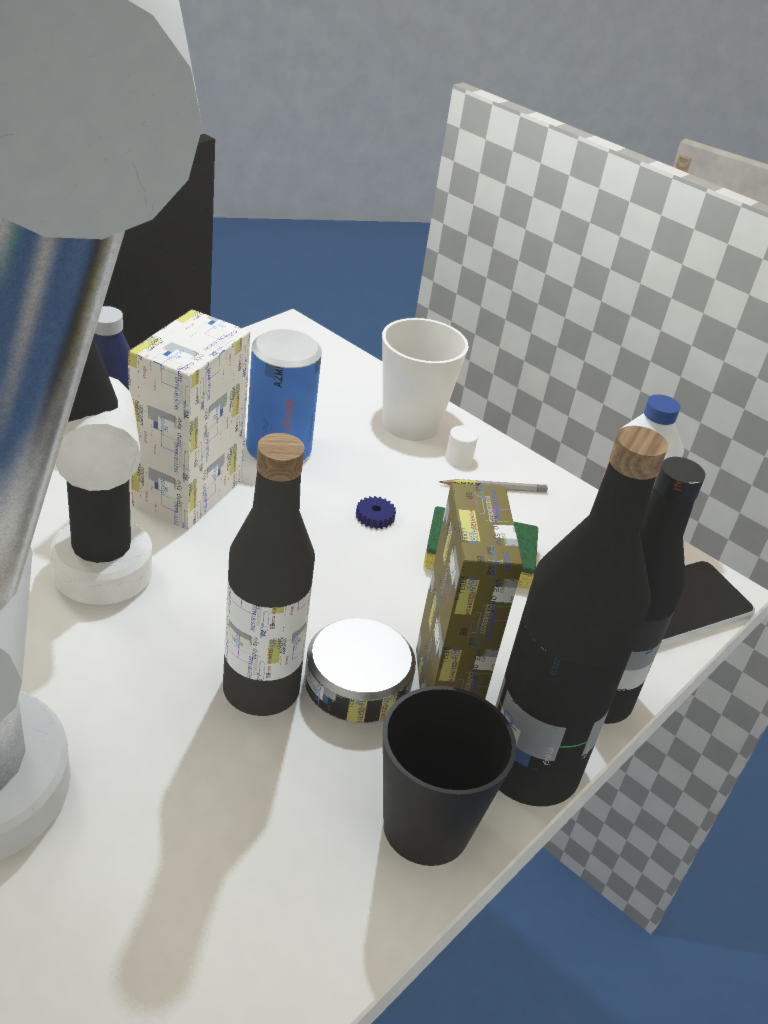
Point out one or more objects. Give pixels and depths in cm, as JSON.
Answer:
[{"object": "gear", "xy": [375, 512], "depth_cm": 99.6}, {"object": "cylinder", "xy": [461, 446], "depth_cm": 106.9}]

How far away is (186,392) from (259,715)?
268 millimetres

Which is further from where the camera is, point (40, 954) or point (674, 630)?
point (674, 630)

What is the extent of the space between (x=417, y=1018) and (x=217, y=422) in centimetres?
107.0

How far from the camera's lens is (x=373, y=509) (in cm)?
100.7

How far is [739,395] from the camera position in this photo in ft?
4.042

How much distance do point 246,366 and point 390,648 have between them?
0.290 metres

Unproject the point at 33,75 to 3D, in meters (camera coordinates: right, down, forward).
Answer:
(-0.130, -0.161, 0.392)

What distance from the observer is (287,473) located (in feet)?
2.229

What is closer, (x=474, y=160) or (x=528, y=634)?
(x=528, y=634)

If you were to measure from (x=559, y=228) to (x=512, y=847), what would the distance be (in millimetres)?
823

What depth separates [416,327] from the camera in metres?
1.107

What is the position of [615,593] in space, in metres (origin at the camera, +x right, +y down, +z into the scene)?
(0.142, 0.050, 0.651)

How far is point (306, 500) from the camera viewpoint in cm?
101.3

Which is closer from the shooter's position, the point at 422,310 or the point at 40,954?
the point at 40,954

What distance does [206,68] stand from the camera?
3299 mm

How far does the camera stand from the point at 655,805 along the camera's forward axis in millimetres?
1602

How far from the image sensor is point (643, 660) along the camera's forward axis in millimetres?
800
